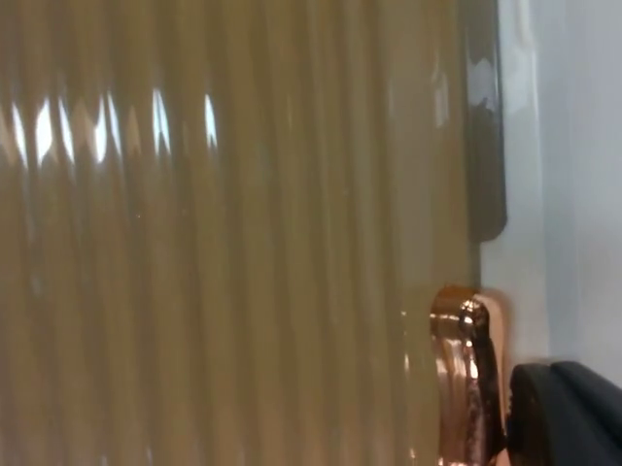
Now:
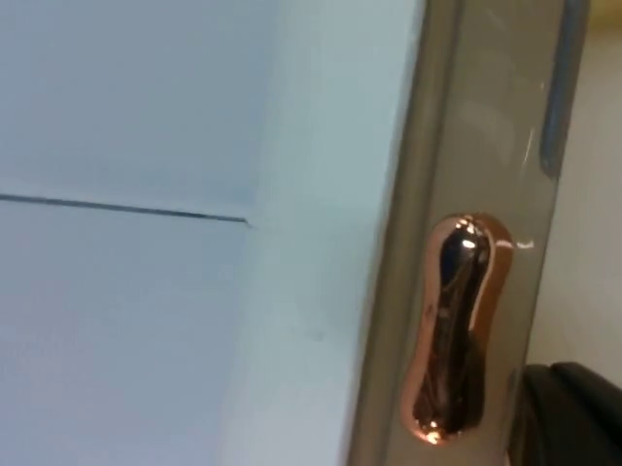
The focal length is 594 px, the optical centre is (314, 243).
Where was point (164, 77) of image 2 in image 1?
out of view
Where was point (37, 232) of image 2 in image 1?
out of view
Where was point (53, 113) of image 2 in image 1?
out of view
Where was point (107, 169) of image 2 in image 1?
out of view
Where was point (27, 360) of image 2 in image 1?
out of view
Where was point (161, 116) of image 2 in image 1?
out of view
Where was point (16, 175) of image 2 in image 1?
out of view
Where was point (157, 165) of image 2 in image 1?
out of view
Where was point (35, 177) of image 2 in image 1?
out of view
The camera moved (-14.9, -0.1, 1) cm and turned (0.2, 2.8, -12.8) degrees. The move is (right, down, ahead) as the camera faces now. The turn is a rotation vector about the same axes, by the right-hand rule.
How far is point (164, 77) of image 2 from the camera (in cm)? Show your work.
Match in image 1: out of view, so can't triangulate
Depth by eye ≈ 39.4 cm
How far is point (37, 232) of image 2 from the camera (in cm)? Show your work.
Match in image 1: out of view, so can't triangulate
Depth by eye ≈ 35.3 cm
